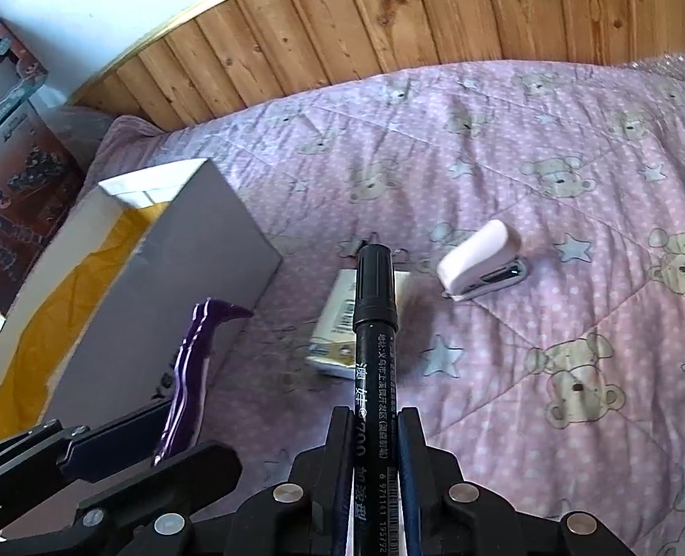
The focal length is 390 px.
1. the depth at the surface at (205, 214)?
That's 267 millimeters.
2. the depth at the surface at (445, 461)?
That's 88 millimeters.
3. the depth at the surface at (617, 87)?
That's 336 millimeters.
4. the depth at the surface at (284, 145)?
That's 491 millimeters.
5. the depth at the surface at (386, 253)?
That's 150 millimeters.
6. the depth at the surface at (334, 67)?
That's 550 millimeters.
